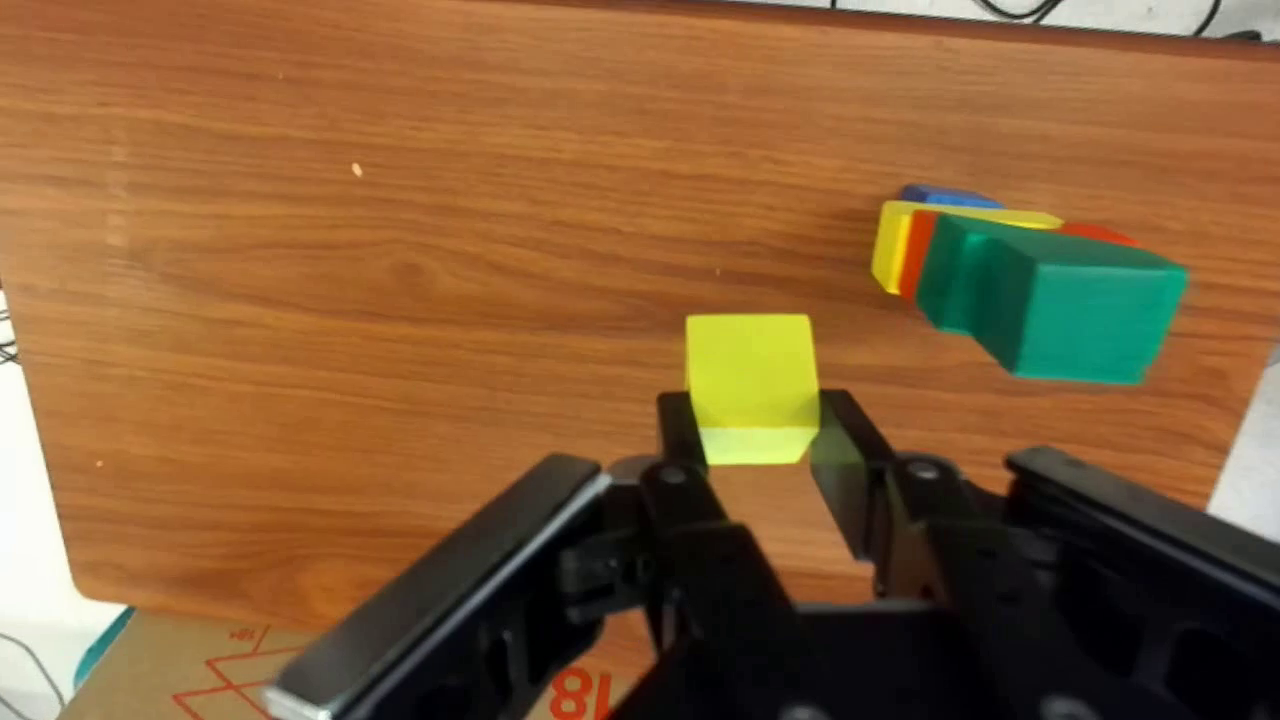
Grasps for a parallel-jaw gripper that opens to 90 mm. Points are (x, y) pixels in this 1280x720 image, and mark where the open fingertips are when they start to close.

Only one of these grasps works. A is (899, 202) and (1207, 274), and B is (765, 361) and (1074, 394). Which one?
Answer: A

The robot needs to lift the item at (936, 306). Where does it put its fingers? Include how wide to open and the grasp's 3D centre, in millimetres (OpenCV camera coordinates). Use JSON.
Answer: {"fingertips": [[1004, 382], [1055, 193]], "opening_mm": 53, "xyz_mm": [105, -19, 199]}

